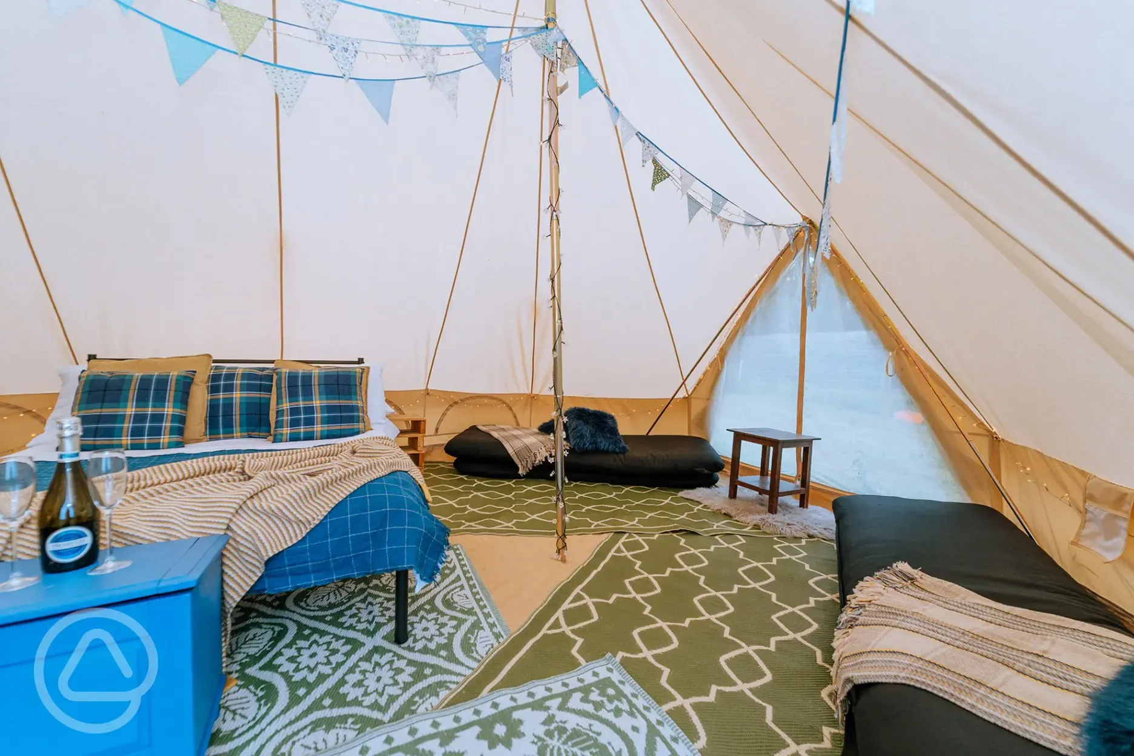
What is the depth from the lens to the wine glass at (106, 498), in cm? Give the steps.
Opposite edges: (107, 450), (110, 573)
Actual size across the view ≈ 29.1 cm
Apparent size = √((110 − 107)² + (573 − 450)²) = 123 px
Focal length ≈ 510 px
Distance = focal length × actual size ÷ apparent size = 510 × 29.1 ÷ 123 = 120.7 cm
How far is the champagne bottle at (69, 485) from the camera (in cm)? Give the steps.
Opposite edges: (65, 418), (69, 571)
Actual size across the view ≈ 35.7 cm
Apparent size = √((69 − 65)² + (571 − 418)²) = 153 px
Distance = focal length × actual size ÷ apparent size = 510 × 35.7 ÷ 153 = 119.0 cm
